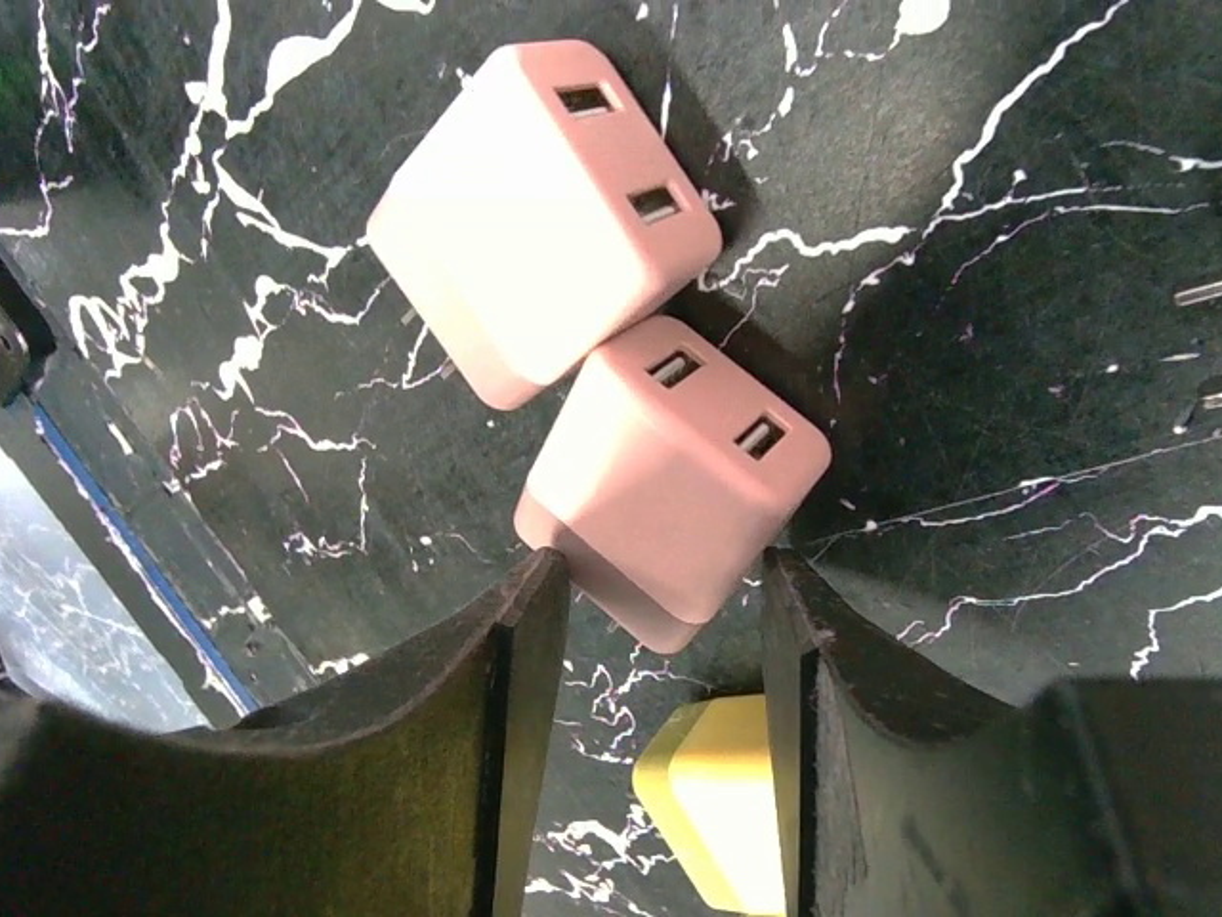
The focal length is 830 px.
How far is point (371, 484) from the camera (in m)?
0.222
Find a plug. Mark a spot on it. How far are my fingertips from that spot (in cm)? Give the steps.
Where the fingertips would meet: at (660, 565), depth: about 14.9 cm
Plug: at (543, 228), depth: about 12.0 cm
Forward = object depth - fingertip depth = 12.0 - 14.9 = -2.9 cm
Right of the fingertips: about -1.6 cm
Down from the fingertips: about -5.2 cm
Straight-line distance = sqrt(forward^2 + right^2 + down^2) = sqrt((-2.9)^2 + (-1.6)^2 + (-5.2)^2) = 6.2 cm
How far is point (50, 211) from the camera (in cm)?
24.3
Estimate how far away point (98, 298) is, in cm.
25.2
